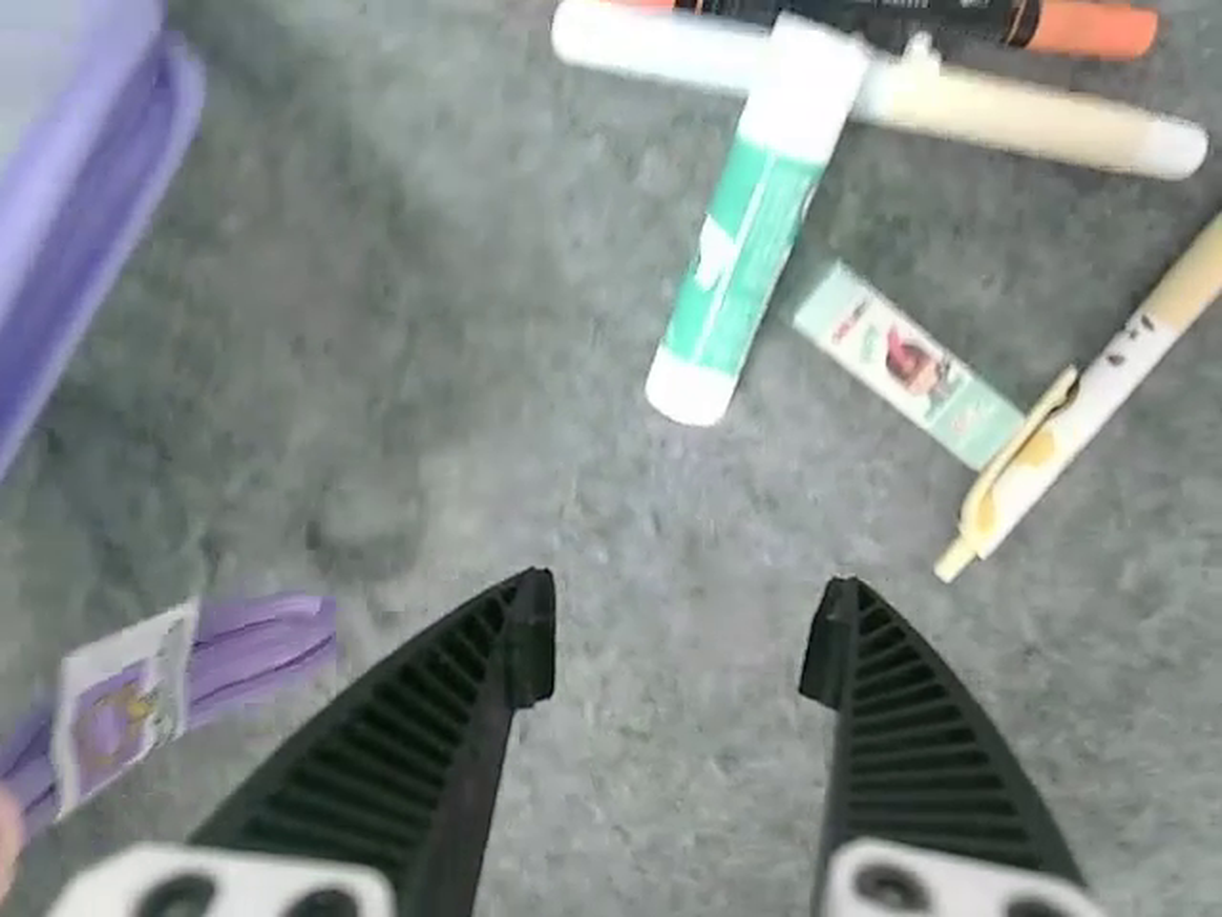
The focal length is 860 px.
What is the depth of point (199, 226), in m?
0.20
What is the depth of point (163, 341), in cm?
21.0
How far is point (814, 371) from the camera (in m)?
0.21
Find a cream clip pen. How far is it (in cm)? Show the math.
Position in the image: (1072, 411)
Edge pixels: (1060, 378), (1106, 419)
Size in pixels = √((1106 - 1060)² + (419 - 378)²) = 62 px
True size ≈ 1.4 cm
Depth = focal length · true size / size in pixels = 860 · 1.4 / 62 = 19.4 cm
